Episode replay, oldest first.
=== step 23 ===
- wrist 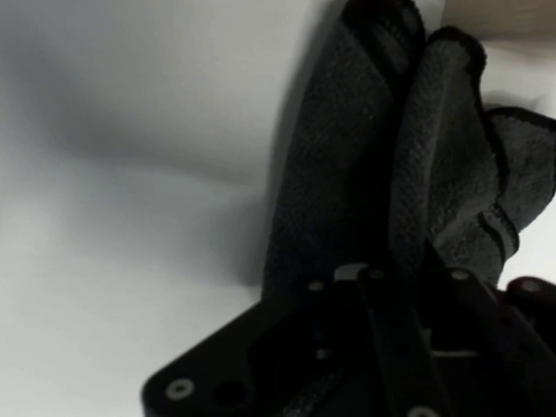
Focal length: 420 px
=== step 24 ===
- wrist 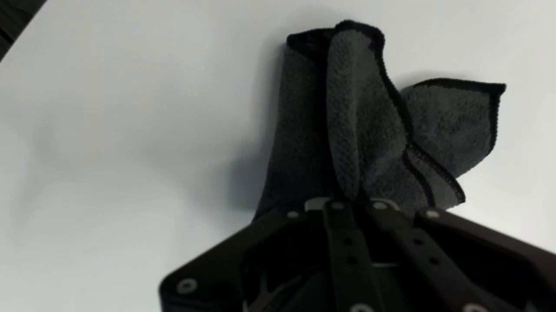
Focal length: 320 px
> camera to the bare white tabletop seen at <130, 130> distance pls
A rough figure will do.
9 inches.
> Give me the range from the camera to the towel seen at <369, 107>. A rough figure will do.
7 inches.
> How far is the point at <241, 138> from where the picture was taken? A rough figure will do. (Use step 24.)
9 inches.
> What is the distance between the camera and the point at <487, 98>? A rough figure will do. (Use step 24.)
8 inches.
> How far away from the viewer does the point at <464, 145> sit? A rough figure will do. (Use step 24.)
8 inches.
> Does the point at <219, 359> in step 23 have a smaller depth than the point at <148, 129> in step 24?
Yes.
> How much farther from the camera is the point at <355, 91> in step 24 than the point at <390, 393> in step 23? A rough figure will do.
4 inches.
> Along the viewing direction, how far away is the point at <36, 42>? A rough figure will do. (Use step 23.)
5 inches.
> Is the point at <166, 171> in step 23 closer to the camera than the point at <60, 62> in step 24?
Yes.
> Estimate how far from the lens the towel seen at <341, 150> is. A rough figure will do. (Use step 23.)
7 inches.
